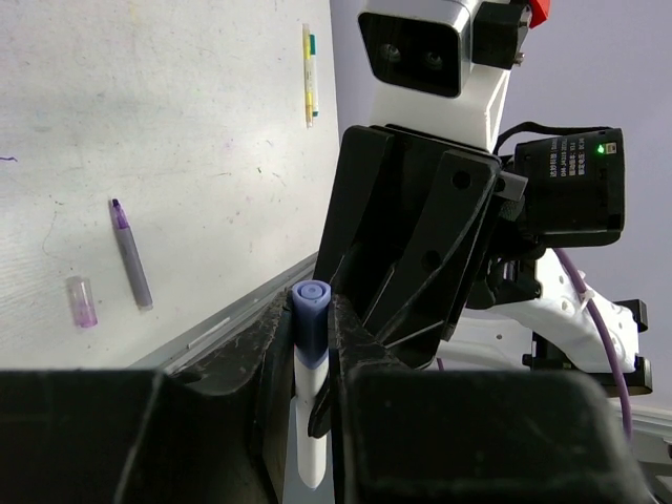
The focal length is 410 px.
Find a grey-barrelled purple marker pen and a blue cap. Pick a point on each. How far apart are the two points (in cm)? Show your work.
Grey-barrelled purple marker pen: at (124, 236), depth ≈ 35.4 cm
Blue cap: at (311, 294), depth ≈ 13.1 cm
Gap across the image ≈ 17.3 cm
Depth gap = 35.4 - 13.1 = 22.3 cm
Straight-line distance = sqrt(gap across the image^2 + depth gap^2) = sqrt(17.3^2 + 22.3^2) = 28.2 cm
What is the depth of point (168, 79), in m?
0.398
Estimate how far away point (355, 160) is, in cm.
17.7
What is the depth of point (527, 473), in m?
0.029
